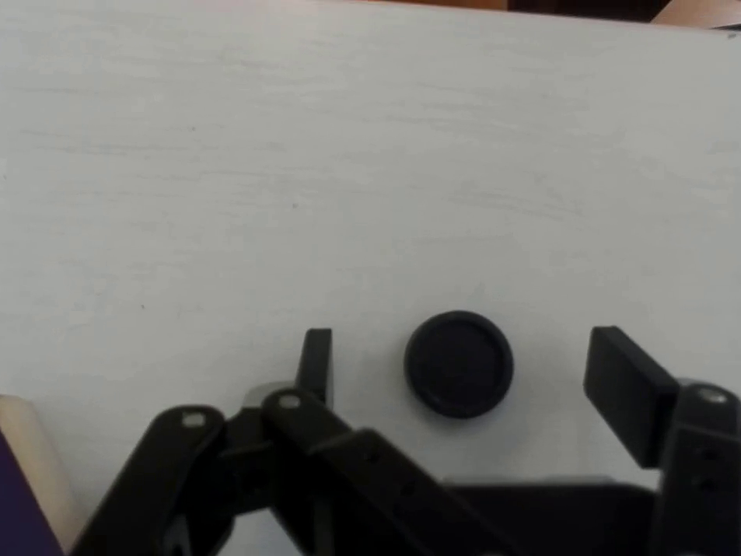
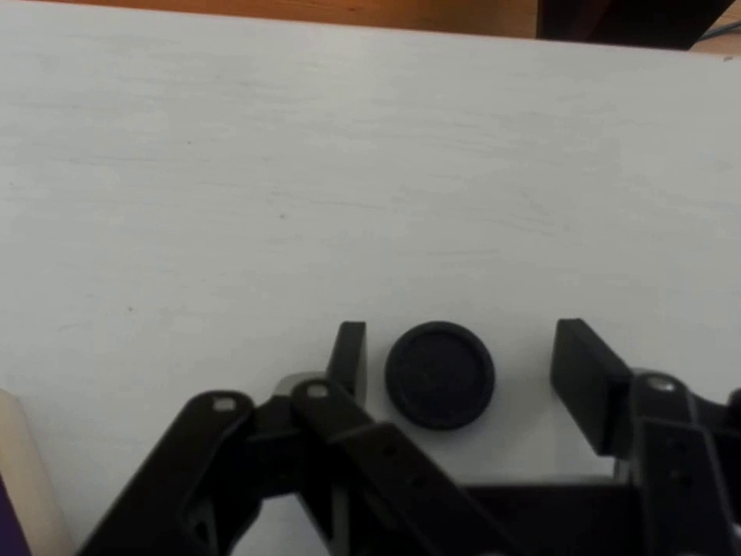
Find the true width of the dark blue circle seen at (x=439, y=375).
around 31 mm
